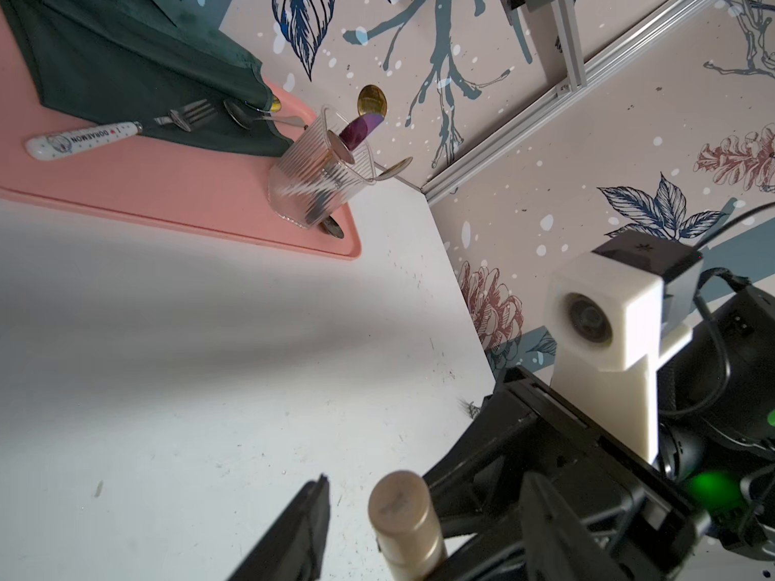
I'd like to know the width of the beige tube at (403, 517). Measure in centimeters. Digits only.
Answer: 1.9
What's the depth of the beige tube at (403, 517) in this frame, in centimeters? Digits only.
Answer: 10.0
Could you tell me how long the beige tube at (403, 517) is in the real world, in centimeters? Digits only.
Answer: 3.3
